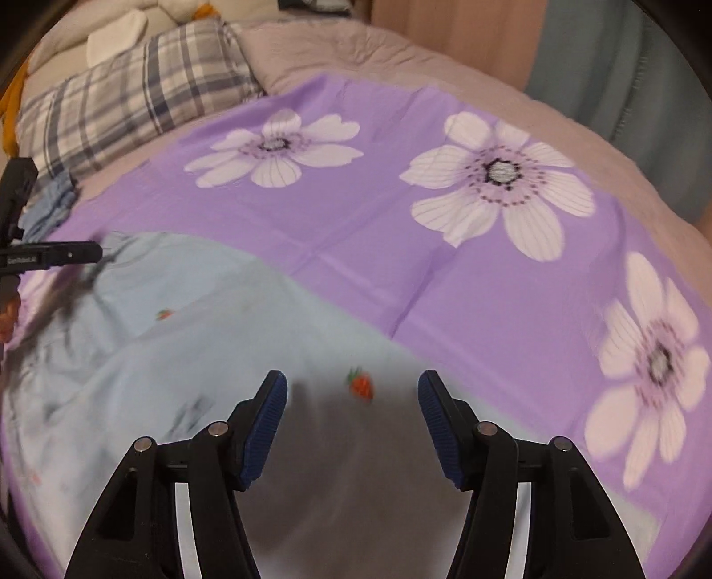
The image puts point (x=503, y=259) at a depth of 23 centimeters.
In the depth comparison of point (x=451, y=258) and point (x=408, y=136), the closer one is point (x=451, y=258).
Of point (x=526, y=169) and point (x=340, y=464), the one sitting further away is point (x=526, y=169).
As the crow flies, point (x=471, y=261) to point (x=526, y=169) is 17 centimeters.
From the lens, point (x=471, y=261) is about 23 centimeters away.
